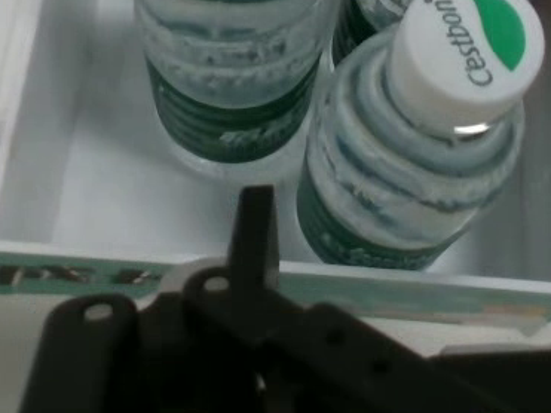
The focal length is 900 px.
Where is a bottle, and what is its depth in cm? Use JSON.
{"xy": [418, 128], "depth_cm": 21.2}
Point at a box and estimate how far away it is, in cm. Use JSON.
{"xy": [54, 192], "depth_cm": 34.7}
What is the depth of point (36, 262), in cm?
28.8
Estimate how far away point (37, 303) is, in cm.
34.5
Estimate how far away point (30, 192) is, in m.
0.317
